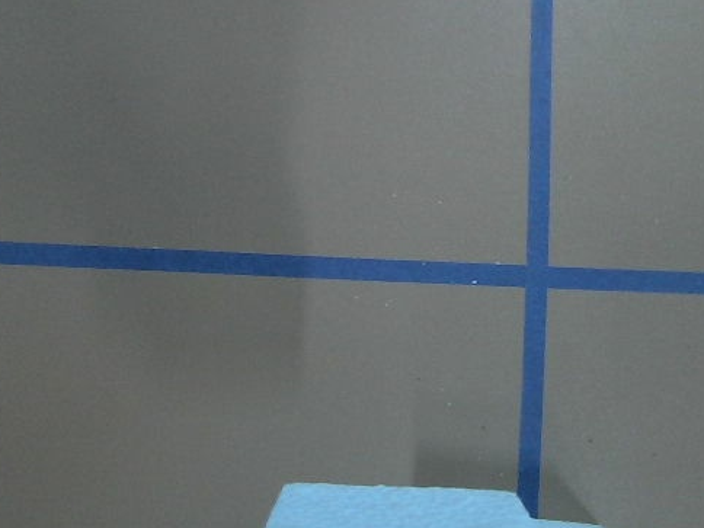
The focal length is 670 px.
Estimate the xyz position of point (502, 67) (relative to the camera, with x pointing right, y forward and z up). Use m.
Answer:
(0.069, 0.309, 0.091)

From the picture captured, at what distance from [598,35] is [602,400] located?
0.168 metres

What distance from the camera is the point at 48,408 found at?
0.303 m

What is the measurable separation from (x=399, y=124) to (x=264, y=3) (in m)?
0.083

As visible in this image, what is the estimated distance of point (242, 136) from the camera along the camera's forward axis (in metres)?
0.305

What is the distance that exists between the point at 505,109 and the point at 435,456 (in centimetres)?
16.1

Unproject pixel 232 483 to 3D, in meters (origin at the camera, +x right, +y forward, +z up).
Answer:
(-0.054, 0.306, -0.098)

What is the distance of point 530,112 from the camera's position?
30.9 centimetres

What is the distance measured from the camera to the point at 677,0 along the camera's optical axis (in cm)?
31.1

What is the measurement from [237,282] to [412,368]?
0.088 m

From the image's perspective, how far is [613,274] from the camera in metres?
0.311

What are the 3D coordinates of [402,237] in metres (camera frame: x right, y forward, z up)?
(0.023, 0.307, 0.012)

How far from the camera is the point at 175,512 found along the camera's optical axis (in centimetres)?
30.5

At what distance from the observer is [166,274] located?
0.998ft

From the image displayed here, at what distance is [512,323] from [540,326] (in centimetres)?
1.3

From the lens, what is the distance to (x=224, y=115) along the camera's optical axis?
0.305 meters

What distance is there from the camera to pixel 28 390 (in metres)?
0.303

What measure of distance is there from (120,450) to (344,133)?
0.174 meters
